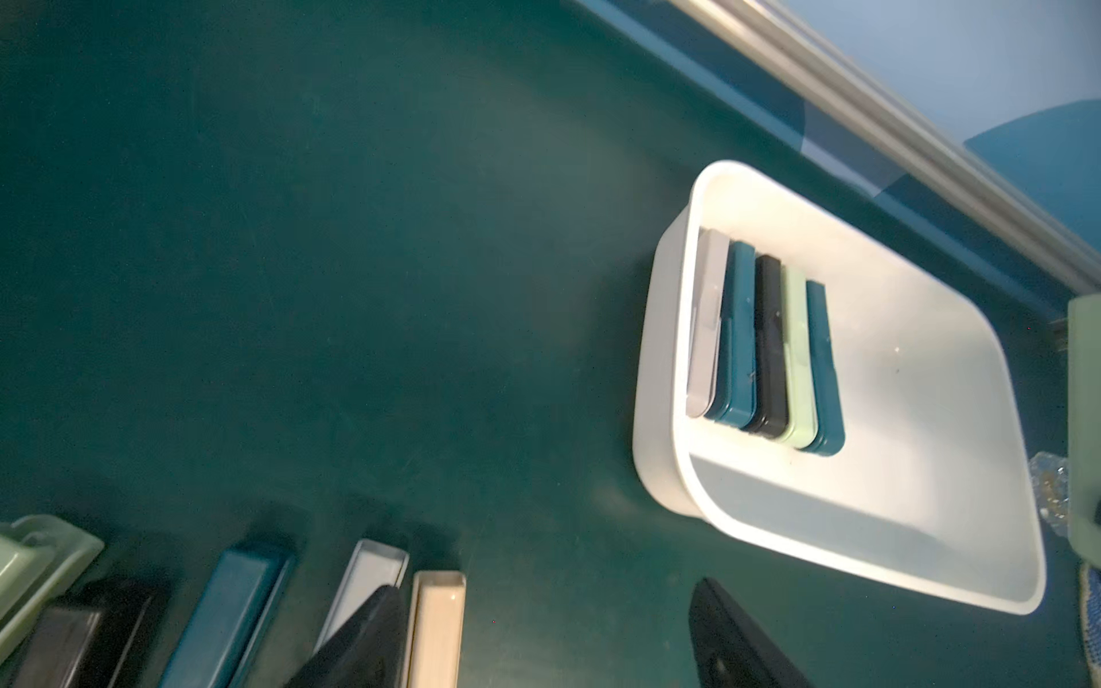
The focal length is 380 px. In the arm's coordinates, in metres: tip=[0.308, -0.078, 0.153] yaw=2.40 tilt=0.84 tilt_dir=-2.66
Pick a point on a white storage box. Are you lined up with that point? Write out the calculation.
White storage box: at (912, 512)
Spot straight below the gripper: (457, 525)
Offset right in the picture ≈ 0.403 m
Offset up in the picture ≈ 0.000 m
Picture right, in the arm's axes = (cos(yaw), sin(yaw)) = (cos(2.40), sin(2.40)) = (-0.737, 0.675)
Picture up, in the arm's axes = (-sin(yaw), cos(yaw)) = (-0.675, -0.737)
Move = offset right × picture right + offset up × picture up = 0.403 × (-0.737, 0.675) + 0.000 × (-0.675, -0.737) = (-0.297, 0.272) m
Target = tip + move = (0.308, -0.078) + (-0.297, 0.272) = (0.011, 0.194) m
Length of the move = √((-0.297)² + 0.272²) = 0.403 m
Lined up (within 0.02 m)? 0.403 ≥ 0.02, so no
